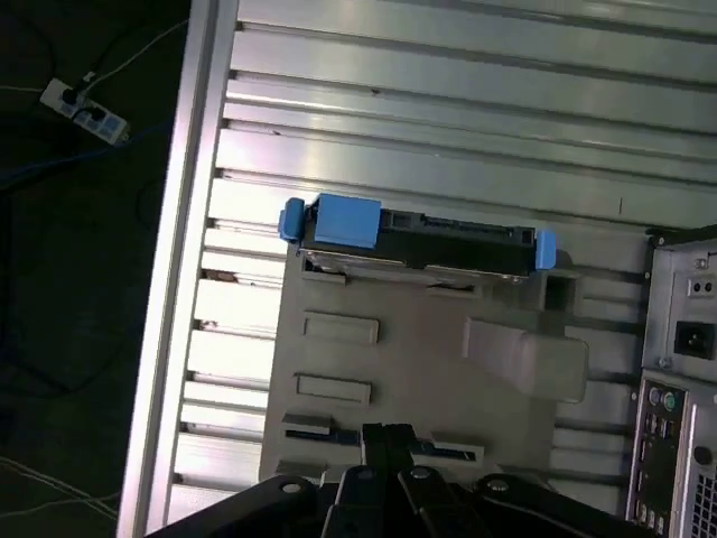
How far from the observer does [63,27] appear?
45.68 inches

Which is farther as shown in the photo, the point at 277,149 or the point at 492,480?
the point at 277,149

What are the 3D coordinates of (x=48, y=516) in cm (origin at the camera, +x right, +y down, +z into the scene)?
(-79.2, 62.5, 113.4)

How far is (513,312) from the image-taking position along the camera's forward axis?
0.334 m

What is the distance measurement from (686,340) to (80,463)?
133.3cm

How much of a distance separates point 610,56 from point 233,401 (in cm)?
40.0

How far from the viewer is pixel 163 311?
341 millimetres

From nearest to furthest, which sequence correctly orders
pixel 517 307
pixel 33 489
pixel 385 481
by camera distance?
pixel 385 481, pixel 517 307, pixel 33 489

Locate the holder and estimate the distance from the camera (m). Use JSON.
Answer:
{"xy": [426, 348], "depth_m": 0.333}

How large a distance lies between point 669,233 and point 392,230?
254mm

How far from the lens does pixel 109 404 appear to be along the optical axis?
1141 millimetres

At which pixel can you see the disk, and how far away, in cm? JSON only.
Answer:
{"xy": [417, 242], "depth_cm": 19.0}

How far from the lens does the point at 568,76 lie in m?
0.348

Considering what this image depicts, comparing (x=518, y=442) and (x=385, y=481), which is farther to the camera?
(x=518, y=442)

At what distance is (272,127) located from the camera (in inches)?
13.87

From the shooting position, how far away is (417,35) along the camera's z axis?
349 mm

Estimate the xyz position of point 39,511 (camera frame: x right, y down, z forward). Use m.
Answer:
(-0.815, 0.613, 1.134)

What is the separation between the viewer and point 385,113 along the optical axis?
1.146 ft

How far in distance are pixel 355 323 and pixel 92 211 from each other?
1087 millimetres
